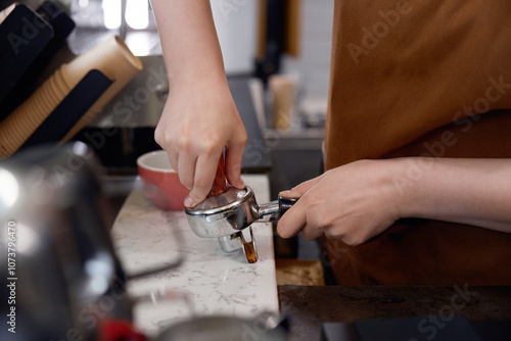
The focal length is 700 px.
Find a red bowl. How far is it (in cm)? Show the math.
Position in the image: (161, 181)
Endpoints: (145, 154), (178, 209)
Size in pixels = sqrt((178 - 145)**2 + (209 - 154)**2) = 64 px
True size ~ 7.3 cm
Distance = focal length * true size / size in pixels = 700 * 7.3 / 64 = 79.8 cm
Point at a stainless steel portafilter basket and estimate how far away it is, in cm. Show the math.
Position in the image: (234, 218)
Endpoints: (189, 224), (295, 201)
Size in pixels = sqrt((295 - 189)**2 + (224 - 201)**2) = 108 px
True size ~ 10.4 cm
Distance = focal length * true size / size in pixels = 700 * 10.4 / 108 = 67.4 cm
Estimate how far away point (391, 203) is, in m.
0.680
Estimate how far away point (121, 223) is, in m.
0.783
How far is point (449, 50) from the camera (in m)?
0.698
